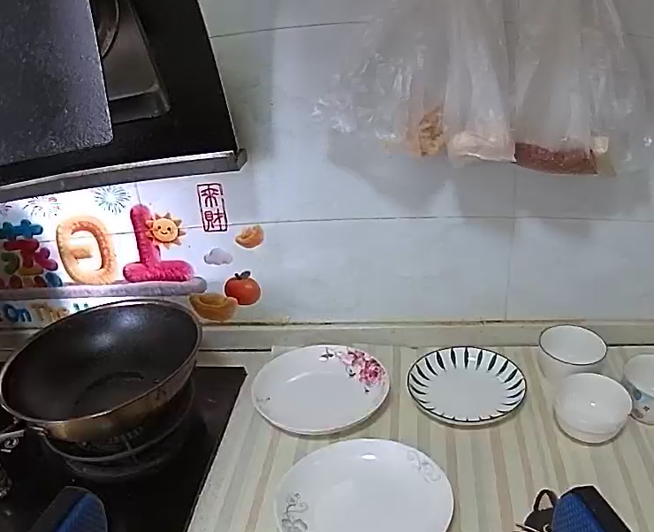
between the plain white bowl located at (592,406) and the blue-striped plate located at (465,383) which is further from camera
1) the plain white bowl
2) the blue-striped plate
2) the blue-striped plate
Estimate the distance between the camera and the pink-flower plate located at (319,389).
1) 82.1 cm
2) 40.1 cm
1) 82.1 cm
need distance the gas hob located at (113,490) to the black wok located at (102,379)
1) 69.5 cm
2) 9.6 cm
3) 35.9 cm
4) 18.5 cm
4) 18.5 cm
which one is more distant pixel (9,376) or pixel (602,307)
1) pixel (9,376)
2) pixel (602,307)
2) pixel (602,307)
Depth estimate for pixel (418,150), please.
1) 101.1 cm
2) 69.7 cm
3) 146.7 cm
2) 69.7 cm
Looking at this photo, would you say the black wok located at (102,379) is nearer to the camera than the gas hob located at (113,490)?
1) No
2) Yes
1) No
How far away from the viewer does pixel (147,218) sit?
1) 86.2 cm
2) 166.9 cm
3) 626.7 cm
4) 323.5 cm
1) 86.2 cm
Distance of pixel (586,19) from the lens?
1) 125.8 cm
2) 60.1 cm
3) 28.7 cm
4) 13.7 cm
2) 60.1 cm
